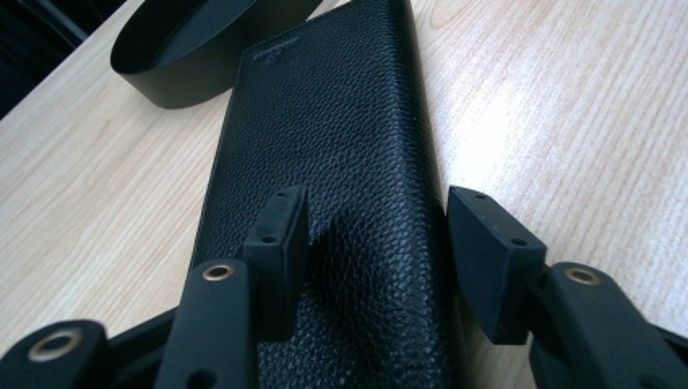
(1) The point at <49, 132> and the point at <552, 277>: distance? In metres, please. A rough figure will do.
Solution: They're about 0.40 m apart.
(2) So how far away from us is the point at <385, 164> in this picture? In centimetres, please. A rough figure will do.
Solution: 10 cm.
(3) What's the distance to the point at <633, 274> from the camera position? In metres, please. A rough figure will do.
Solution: Roughly 0.09 m.
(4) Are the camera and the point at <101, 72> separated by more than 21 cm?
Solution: yes
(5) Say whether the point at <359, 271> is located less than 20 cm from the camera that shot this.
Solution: yes
